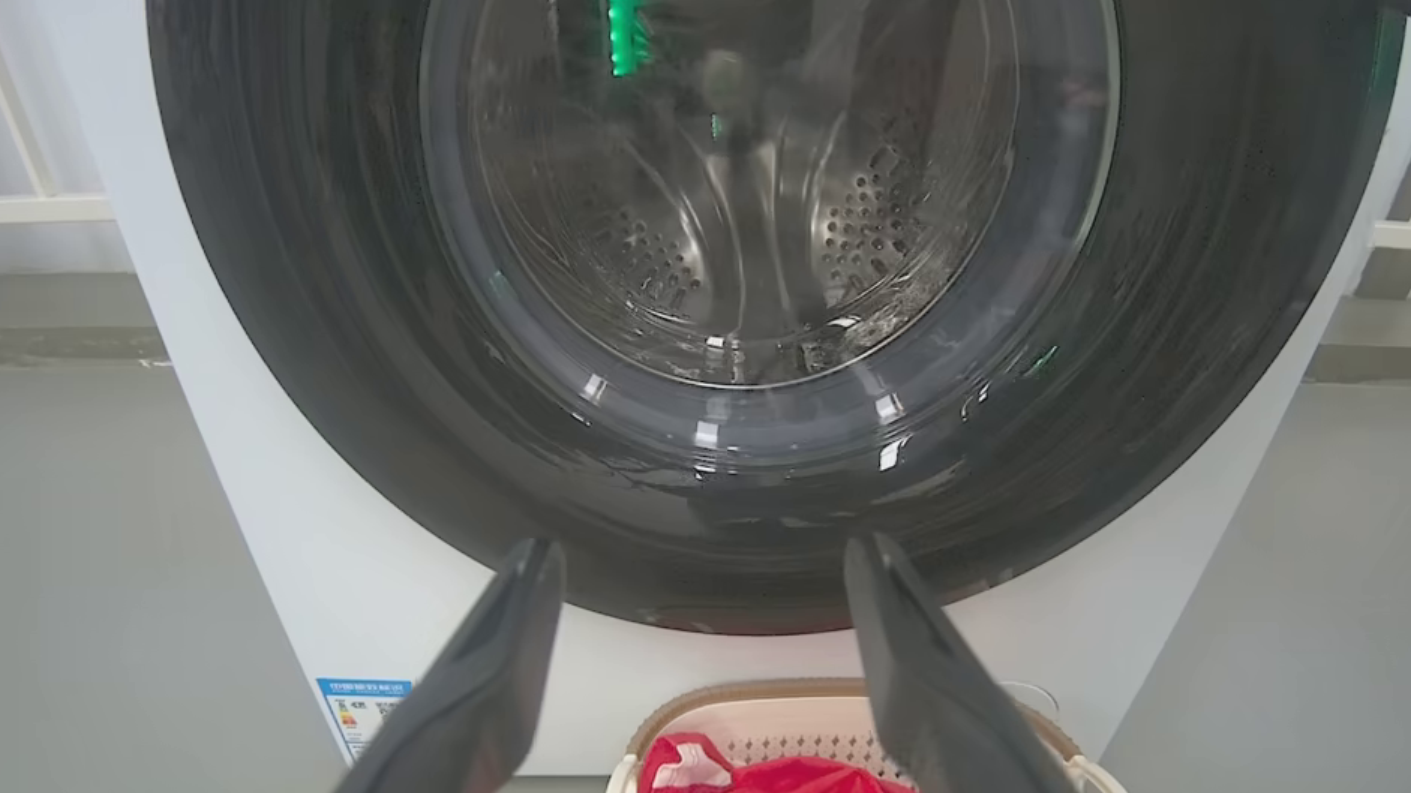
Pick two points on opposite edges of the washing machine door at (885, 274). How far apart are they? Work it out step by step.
Physical size ≈ 46.0 cm
Edges: (215, 274), (1326, 274)
Size in pixels = 1326 - 215 = 1111 px
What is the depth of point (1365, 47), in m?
0.245
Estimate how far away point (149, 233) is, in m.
0.320
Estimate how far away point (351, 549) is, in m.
0.429
